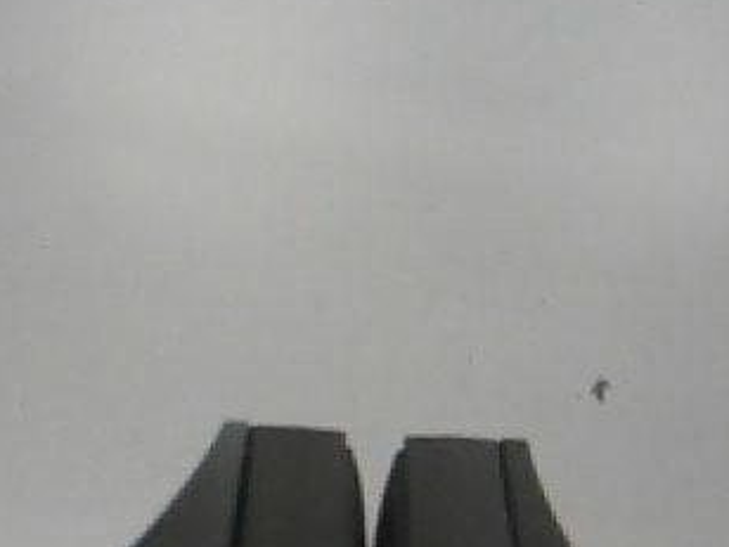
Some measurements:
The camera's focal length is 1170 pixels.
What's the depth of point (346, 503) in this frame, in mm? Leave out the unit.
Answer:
100
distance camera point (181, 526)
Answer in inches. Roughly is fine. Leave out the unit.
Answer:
4
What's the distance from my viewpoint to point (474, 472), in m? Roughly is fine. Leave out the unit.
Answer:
0.10
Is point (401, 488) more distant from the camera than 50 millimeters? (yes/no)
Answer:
yes
